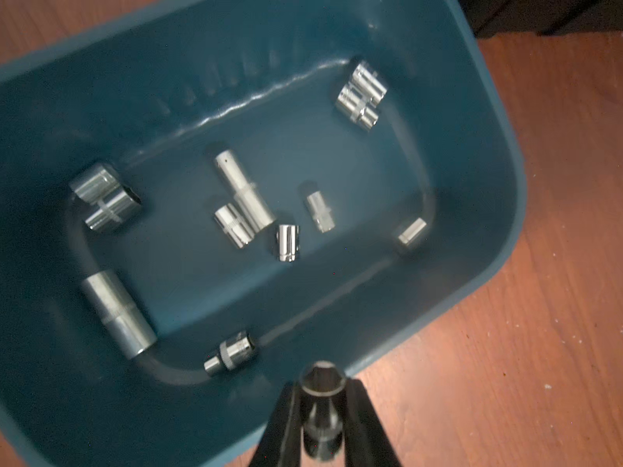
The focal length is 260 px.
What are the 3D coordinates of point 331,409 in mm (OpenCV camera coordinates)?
(6, 52, 81)

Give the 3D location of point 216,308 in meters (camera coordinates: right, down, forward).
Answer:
(-0.060, 0.045, 0.170)

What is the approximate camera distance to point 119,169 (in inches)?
6.44

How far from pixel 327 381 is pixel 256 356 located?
0.298 ft

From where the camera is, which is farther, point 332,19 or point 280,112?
point 280,112

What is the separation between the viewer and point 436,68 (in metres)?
0.142

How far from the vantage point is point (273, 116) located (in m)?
0.176

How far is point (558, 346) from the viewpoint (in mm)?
203

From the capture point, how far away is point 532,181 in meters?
0.200

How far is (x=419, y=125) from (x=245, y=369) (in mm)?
186

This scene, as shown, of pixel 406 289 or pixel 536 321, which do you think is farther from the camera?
pixel 536 321

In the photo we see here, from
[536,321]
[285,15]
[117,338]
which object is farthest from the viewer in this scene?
[536,321]

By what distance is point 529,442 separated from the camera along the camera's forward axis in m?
0.200

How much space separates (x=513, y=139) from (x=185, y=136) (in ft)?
0.608

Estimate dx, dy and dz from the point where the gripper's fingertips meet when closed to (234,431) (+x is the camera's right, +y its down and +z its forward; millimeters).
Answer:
(-39, 30, 22)

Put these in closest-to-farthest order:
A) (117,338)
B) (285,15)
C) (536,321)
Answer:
(285,15) → (117,338) → (536,321)

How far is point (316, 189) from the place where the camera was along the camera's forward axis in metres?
0.179

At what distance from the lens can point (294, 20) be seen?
0.136 meters

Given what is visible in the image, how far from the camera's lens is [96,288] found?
150 mm

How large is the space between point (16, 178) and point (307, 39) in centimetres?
15.9

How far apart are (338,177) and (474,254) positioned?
9.4cm

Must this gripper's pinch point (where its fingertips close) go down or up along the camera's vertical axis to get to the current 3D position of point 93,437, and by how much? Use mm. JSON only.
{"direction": "down", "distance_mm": 32}

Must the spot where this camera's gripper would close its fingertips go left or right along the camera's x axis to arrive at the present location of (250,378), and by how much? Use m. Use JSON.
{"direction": "left", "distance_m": 0.040}

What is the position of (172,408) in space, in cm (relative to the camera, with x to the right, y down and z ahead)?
(-7.8, 9.2, 15.0)

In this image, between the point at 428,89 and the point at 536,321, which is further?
the point at 536,321

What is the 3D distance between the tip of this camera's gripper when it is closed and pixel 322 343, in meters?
0.050

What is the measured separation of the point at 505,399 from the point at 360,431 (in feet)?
0.681
